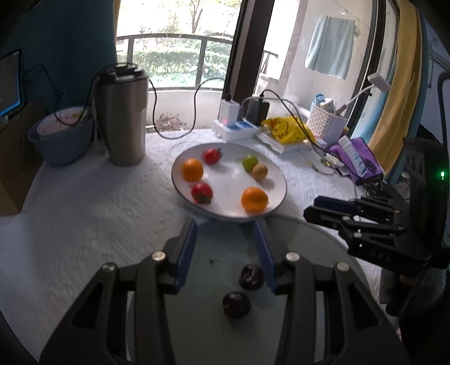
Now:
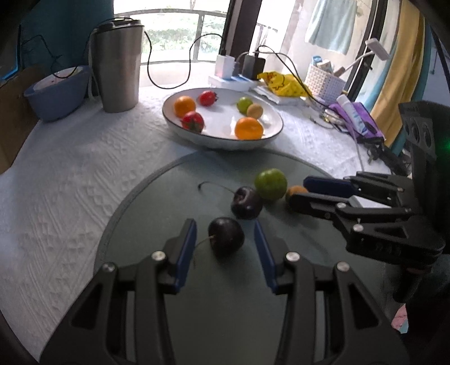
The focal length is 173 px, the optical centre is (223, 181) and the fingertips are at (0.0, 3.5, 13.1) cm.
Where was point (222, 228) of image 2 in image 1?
[234, 300]
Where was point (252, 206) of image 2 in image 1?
[257, 280]
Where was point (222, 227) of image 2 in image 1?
[233, 299]
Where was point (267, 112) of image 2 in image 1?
[271, 171]
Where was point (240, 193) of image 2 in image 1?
[247, 270]
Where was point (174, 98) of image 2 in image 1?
[182, 160]
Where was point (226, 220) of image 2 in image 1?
[236, 294]
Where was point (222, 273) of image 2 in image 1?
[234, 332]
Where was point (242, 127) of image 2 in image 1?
[248, 198]
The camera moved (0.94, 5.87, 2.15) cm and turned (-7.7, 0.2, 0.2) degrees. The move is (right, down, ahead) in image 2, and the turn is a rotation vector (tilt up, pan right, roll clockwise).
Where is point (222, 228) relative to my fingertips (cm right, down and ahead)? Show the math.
In image 1: (234, 300)
Lens distortion: too large to triangulate
Estimated depth ~ 12.2 cm
Right of the camera ~ 0.0 cm
Down from the camera ~ 3.5 cm
From the fingertips = (right, down, depth) - fingertips = (0.0, 3.5, 12.2) - (0.0, 3.5, 13.1) = (0.0, 0.0, -0.9) cm
If I closed now, would that point be between the fingertips? yes
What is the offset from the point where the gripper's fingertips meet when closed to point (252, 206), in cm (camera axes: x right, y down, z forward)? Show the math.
In image 1: (257, 280)
Lens distortion: too large to triangulate
Estimated depth ~ 13.7 cm
Right of the camera = (x - centre x) * depth / focal length = (252 - 223) * 13.7 / 173 = 2.3 cm
Down from the camera = (y - centre y) * depth / focal length = (206 - 181) * 13.7 / 173 = 2.0 cm
From the fingertips = (right, down, depth) - fingertips = (2.3, 2.0, 13.7) - (0.0, 3.5, 13.1) = (2.3, -1.5, 0.6) cm
If I closed now, would that point be between the fingertips? maybe
